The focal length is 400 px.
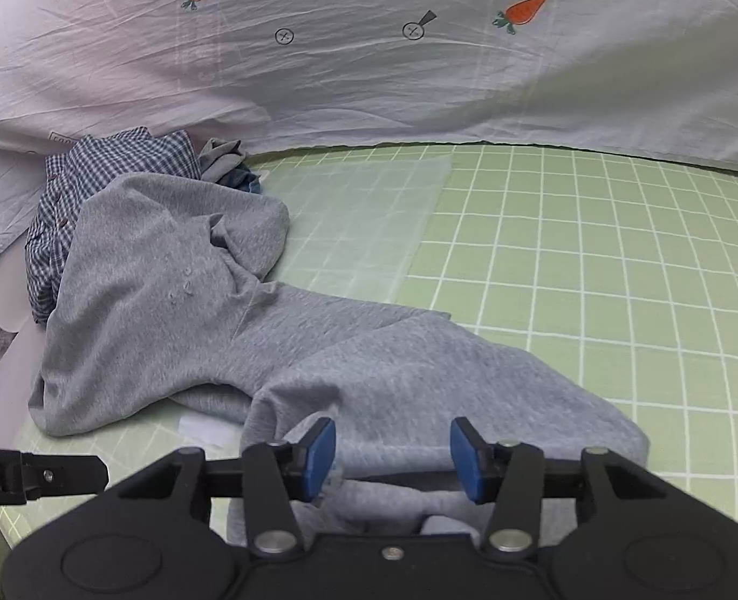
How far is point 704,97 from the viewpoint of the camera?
314 millimetres

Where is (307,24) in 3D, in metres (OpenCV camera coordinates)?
(-0.093, -0.395, 0.473)

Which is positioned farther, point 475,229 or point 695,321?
point 475,229

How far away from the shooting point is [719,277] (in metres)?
0.251

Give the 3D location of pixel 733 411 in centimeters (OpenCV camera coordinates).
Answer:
(24.1, 7.0, 17.7)

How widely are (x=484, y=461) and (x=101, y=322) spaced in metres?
0.365

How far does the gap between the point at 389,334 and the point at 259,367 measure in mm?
94

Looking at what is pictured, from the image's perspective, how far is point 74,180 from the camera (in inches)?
16.56

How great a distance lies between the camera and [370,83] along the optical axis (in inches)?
20.36

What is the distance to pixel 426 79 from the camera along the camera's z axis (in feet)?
1.584

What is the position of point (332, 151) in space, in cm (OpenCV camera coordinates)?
(-5.8, -22.4, 57.9)

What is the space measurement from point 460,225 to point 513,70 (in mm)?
238

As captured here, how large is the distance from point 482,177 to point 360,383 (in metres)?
0.316

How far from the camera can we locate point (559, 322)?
270mm

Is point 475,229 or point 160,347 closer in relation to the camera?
point 160,347

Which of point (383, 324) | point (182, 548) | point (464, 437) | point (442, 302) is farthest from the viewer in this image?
point (442, 302)

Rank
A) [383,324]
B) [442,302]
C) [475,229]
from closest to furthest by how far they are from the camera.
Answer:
[383,324] → [442,302] → [475,229]

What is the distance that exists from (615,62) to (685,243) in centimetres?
23.6

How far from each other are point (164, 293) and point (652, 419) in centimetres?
37.9

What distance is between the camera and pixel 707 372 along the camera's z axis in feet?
0.666

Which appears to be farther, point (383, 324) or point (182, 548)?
point (383, 324)

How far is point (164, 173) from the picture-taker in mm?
422

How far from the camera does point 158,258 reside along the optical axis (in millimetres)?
334
